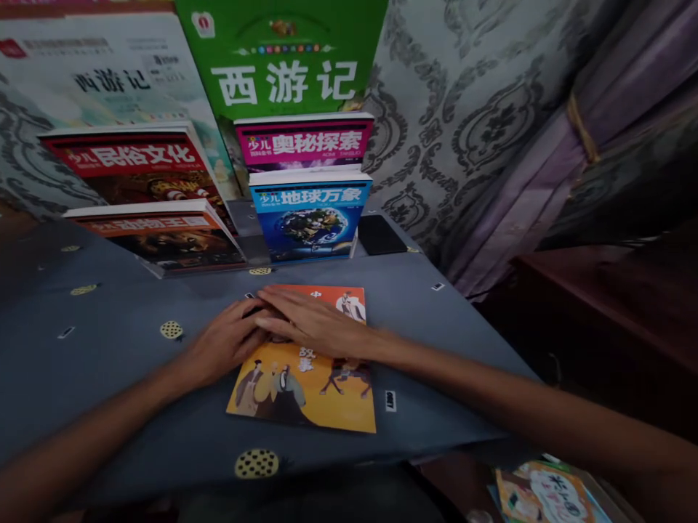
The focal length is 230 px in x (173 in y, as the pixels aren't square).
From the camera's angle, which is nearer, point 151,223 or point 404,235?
point 151,223

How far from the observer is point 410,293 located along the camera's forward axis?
1.277 feet

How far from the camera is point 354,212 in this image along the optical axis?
13.11 inches

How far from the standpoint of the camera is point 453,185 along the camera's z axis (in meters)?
0.809

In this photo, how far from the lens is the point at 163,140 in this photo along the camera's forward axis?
19.7 centimetres

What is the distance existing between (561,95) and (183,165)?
876 millimetres

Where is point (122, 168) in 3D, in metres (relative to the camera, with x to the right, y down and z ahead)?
(-0.258, -0.142, 0.215)

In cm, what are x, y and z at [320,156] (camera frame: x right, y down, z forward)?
(-3.7, -17.0, 27.9)

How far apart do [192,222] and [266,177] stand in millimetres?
115

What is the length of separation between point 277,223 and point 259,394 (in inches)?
10.79

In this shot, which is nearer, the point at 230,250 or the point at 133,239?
the point at 133,239

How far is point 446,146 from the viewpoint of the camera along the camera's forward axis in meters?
0.677

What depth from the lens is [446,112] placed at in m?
0.598

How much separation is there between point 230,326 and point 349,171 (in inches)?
11.60

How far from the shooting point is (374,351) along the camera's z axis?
240 millimetres

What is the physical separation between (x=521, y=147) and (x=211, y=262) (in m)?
0.898

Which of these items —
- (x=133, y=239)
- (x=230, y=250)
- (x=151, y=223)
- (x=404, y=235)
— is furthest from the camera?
(x=404, y=235)

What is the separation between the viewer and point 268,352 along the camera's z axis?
0.873 feet

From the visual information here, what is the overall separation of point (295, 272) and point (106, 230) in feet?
0.888

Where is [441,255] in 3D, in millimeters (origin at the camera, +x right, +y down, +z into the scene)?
(388, -36, 1118)

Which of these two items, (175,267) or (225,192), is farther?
(175,267)

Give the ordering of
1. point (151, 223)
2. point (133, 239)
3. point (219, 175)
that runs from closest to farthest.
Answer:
1. point (151, 223)
2. point (133, 239)
3. point (219, 175)

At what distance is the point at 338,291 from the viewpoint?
13.97 inches
